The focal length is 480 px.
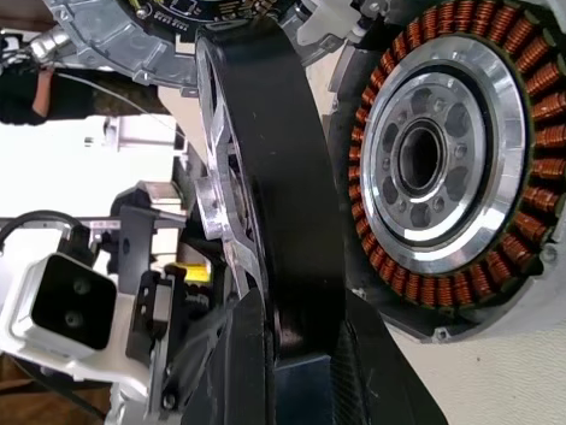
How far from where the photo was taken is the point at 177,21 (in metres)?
0.136

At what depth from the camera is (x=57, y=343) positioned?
0.194 m

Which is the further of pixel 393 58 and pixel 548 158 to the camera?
pixel 393 58

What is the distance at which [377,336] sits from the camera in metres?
0.077

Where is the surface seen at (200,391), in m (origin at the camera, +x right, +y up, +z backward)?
(-0.012, -0.026, -0.067)

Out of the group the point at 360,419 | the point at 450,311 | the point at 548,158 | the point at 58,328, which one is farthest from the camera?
the point at 58,328

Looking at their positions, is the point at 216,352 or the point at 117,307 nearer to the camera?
the point at 216,352

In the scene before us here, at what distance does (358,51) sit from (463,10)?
0.036m

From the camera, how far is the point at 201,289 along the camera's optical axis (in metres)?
0.229

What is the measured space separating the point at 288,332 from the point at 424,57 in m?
0.086

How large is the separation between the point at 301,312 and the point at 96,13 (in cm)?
9.8

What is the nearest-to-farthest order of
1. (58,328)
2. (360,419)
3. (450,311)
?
(360,419) < (450,311) < (58,328)

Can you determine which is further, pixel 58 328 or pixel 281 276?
pixel 58 328

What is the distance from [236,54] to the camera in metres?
0.085

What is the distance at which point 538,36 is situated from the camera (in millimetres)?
102

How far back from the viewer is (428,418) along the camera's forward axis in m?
0.067

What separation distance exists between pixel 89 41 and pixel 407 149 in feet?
0.305

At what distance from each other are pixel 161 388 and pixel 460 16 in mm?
167

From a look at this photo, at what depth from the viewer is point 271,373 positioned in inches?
2.74

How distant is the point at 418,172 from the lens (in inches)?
5.20

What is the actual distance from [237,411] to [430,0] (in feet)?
0.373

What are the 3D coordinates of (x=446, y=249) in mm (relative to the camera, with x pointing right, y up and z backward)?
(41, -10, -124)

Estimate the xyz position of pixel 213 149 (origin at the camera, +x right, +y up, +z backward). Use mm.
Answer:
(-17, 15, -115)
